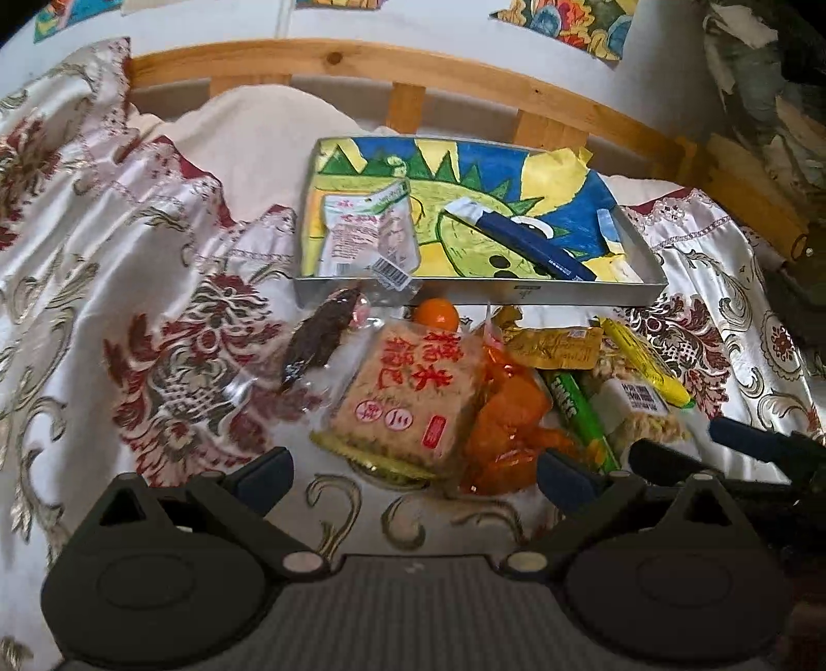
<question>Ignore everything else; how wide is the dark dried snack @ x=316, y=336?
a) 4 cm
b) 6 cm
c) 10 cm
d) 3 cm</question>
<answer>d)</answer>
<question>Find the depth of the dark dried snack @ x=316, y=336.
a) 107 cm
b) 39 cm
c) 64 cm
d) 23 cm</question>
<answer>d)</answer>
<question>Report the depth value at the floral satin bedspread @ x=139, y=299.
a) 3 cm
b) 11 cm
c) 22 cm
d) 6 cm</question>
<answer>c)</answer>
